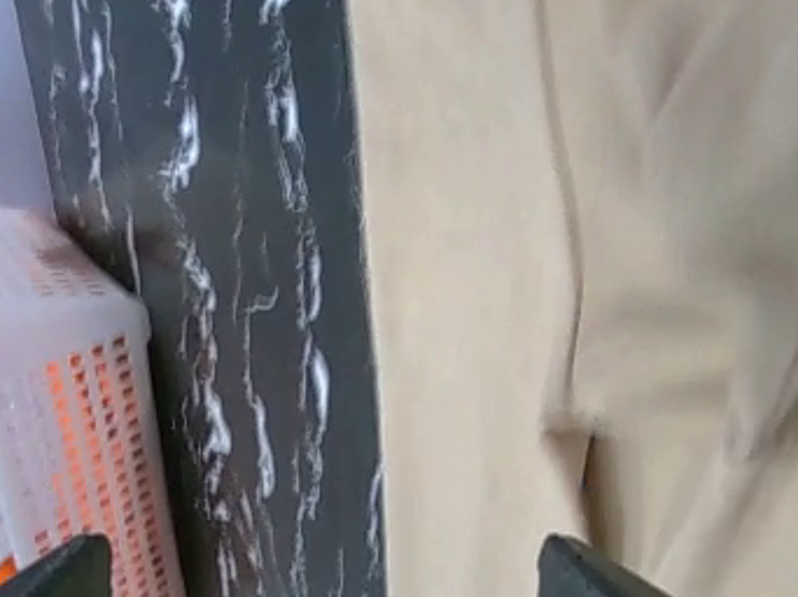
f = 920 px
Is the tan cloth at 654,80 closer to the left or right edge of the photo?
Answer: right
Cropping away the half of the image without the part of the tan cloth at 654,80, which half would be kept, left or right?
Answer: right
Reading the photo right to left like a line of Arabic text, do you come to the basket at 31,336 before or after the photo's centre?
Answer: after
